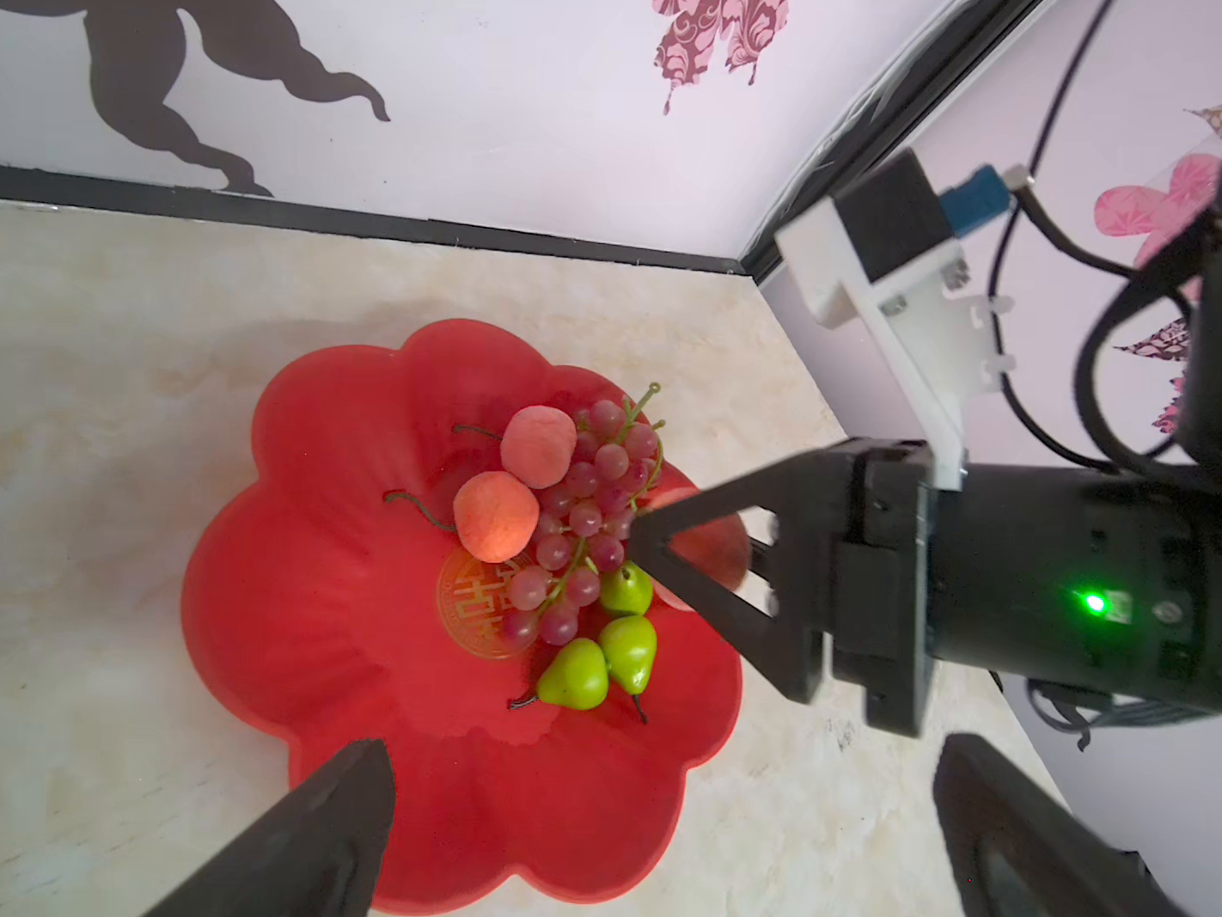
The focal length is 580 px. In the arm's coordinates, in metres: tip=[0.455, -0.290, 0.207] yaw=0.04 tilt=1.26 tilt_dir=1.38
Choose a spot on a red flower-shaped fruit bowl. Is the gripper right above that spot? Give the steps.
Red flower-shaped fruit bowl: pixel (544, 793)
Where the gripper would land: (348, 896)
Error right in the picture ≈ 0.069 m
Error up in the picture ≈ 0.036 m
Picture right, in the arm's axes = (cos(yaw), sin(yaw)) = (cos(0.04), sin(0.04)) = (0.999, 0.040)
Picture up, in the arm's axes = (-sin(yaw), cos(yaw)) = (-0.040, 0.999)
Move = error right * picture right + error up * picture up = 0.069 * (0.999, 0.040) + 0.036 * (-0.040, 0.999) = (0.067, 0.039) m
Goal = tip + move = (0.455, -0.290) + (0.067, 0.039) = (0.522, -0.251) m
Length of the move = sqrt(0.067^2 + 0.039^2) = 0.078 m
Lined up (within 0.02 m)? 0.078 >= 0.02, so no
